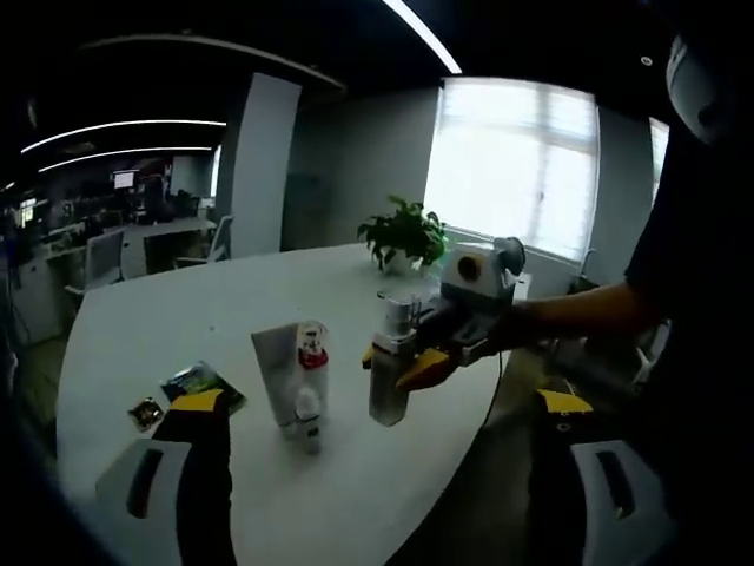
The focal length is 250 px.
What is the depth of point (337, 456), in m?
0.283
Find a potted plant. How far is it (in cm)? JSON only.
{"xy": [409, 236], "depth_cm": 107.1}
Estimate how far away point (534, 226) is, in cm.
203.3
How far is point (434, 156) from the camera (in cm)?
243.7
